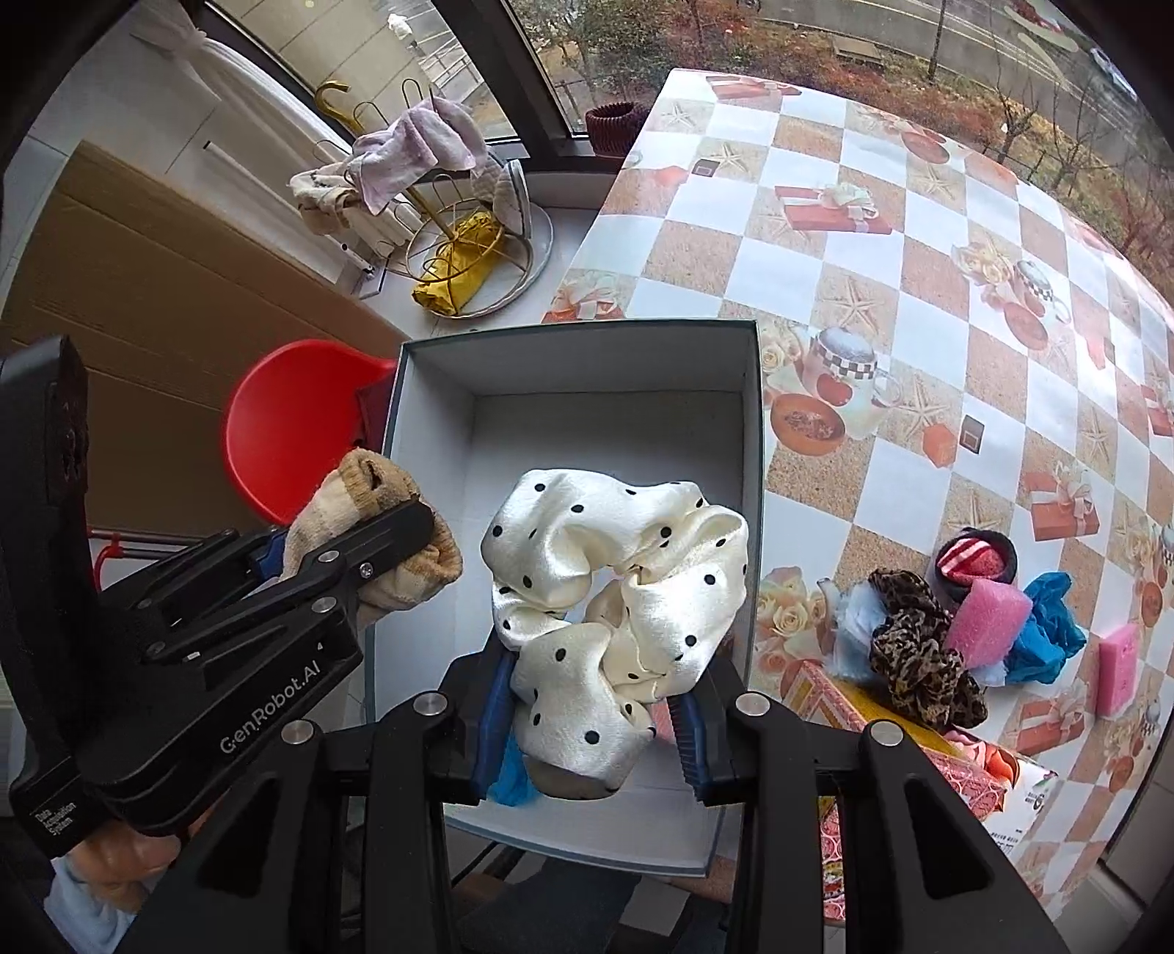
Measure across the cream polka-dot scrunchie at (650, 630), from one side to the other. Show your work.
Physical span ≈ 4.7 cm
Opposite edges: (497, 633), (726, 633)
Span in the image = 726 - 497 = 229 px
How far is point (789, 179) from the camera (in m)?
0.292
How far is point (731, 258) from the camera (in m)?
0.302
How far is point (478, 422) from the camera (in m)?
0.339
